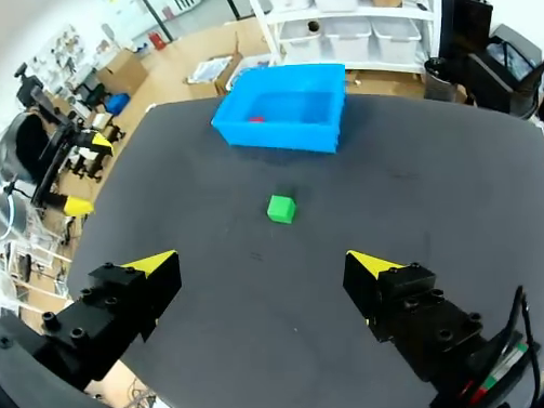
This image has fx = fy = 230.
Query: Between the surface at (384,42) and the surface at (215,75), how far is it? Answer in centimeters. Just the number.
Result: 121.0
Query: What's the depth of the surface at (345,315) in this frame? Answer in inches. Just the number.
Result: 10.4
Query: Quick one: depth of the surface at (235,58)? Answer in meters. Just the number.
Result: 1.542
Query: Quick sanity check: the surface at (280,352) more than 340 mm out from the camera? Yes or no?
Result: No
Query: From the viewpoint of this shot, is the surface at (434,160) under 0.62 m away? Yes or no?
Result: Yes
